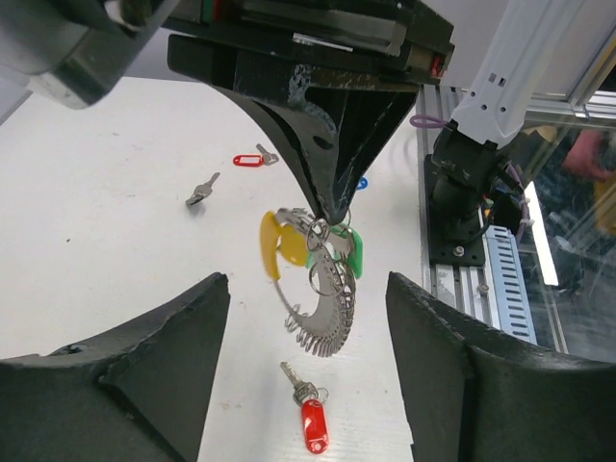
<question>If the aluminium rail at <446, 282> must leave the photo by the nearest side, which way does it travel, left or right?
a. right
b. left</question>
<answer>a. right</answer>
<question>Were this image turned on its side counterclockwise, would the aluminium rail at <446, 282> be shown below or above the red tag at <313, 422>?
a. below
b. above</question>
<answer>b. above</answer>
